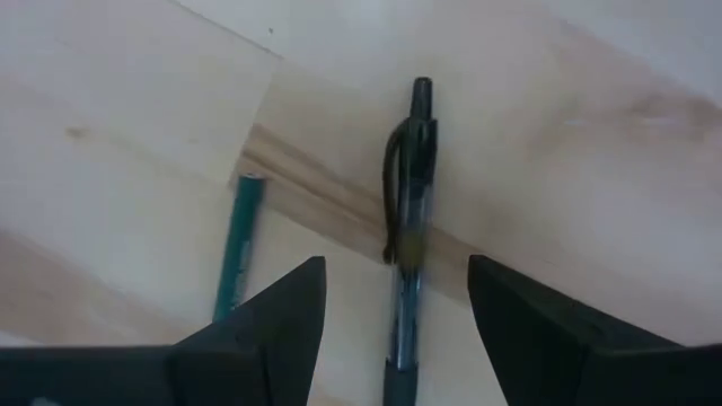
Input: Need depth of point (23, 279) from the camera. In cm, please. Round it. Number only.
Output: 13
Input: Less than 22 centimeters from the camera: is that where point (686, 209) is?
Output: Yes.
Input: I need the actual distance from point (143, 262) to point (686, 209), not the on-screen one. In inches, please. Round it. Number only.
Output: 7
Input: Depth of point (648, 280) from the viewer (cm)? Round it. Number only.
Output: 11
